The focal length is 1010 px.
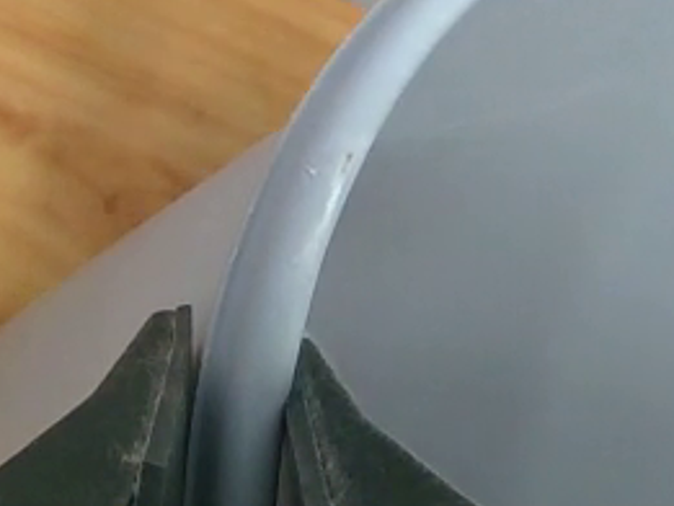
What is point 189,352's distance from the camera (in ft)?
0.419

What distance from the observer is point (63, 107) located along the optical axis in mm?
445

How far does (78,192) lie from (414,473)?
375mm

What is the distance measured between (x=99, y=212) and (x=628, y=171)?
0.261m

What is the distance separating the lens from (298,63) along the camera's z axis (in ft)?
1.686

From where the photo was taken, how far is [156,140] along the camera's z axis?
0.466 m

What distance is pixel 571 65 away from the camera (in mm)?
219

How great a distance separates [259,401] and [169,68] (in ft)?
1.250

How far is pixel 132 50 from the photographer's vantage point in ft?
1.531

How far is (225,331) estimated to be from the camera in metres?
0.119

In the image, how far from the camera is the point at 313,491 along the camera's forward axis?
0.285ft

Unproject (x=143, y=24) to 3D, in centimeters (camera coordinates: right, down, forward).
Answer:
(-9.3, -10.9, 47.2)

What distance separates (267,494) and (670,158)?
17.4cm

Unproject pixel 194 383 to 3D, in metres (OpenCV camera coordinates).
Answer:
(-0.017, 0.016, 0.122)

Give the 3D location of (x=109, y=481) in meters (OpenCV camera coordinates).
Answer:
(-0.020, 0.020, 0.086)

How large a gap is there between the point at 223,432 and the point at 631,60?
0.147 meters

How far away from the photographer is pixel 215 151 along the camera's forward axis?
48.1 centimetres
